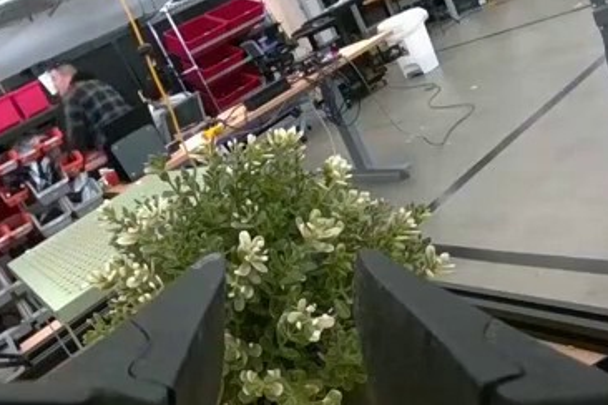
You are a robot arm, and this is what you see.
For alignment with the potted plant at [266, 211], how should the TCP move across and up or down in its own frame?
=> right 0.7cm, down 5.9cm
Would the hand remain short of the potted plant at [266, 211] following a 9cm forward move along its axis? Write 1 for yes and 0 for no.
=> 1
